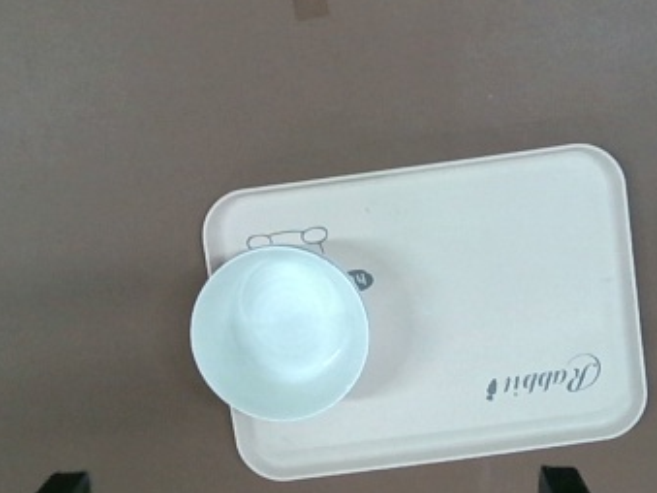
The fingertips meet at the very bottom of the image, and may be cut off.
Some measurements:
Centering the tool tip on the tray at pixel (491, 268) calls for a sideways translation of 10.0 cm right.
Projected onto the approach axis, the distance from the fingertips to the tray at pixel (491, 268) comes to 38.2 cm.
